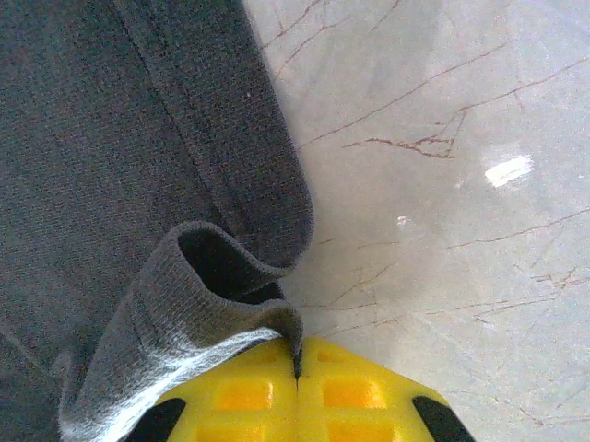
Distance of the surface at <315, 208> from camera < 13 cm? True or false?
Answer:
true
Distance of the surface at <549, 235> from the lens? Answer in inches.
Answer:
The surface at <549, 235> lies at roughly 3.2 in from the camera.
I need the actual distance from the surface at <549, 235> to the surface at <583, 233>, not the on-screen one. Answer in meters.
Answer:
The real-world distance between the surface at <549, 235> and the surface at <583, 233> is approximately 0.007 m.
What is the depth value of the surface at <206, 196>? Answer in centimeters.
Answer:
The depth of the surface at <206, 196> is 8.2 cm.
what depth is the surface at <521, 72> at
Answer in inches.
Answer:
The surface at <521, 72> has a depth from the camera of 2.6 in.
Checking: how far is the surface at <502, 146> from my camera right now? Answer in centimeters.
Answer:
Relative to the camera, the surface at <502, 146> sits at a depth of 7.2 cm.
